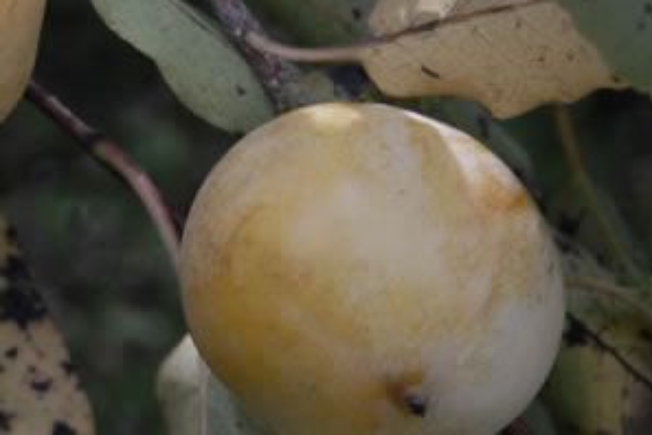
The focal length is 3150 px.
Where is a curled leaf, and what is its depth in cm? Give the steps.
Position in the image: (481, 42)
Edges: (372, 25), (622, 84)
Span in the image = √((622 - 372)² + (84 - 25)²) = 257 px
Actual span ≈ 2.9 cm
Distance = focal length × actual span / span in the image = 3150 × 2.9 / 257 = 35.5 cm
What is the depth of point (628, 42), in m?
0.32
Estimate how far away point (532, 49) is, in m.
0.35
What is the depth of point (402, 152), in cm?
33.6
